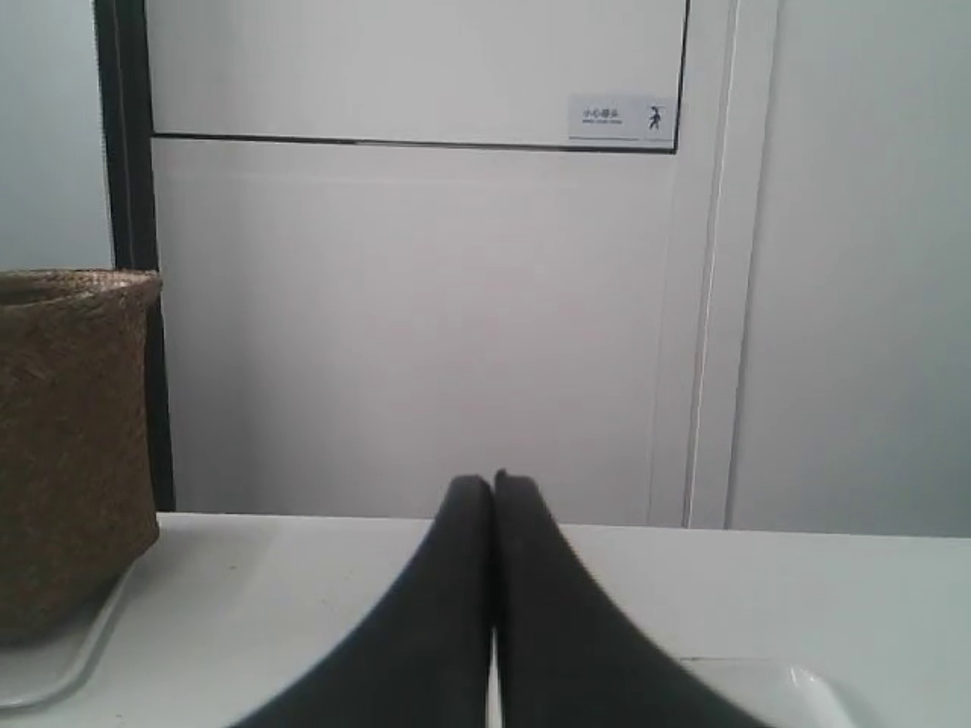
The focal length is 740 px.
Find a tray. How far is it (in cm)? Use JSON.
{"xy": [782, 690], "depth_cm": 50.2}
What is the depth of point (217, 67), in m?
1.021
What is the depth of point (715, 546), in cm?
69.1
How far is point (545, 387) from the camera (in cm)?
109.0
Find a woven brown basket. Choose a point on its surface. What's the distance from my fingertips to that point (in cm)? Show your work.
Where the fingertips would meet: at (493, 529), depth ~ 12.0 cm
Woven brown basket: at (69, 440), depth ~ 53.2 cm
Forward = object depth - fingertip depth = 53.2 - 12.0 = 41.2 cm
Right of the fingertips ~ -29.4 cm
Down from the fingertips ~ 4.6 cm
Straight-line distance = sqrt(forward**2 + right**2 + down**2) = sqrt(41.2**2 + (-29.4)**2 + 4.6**2) = 50.8 cm
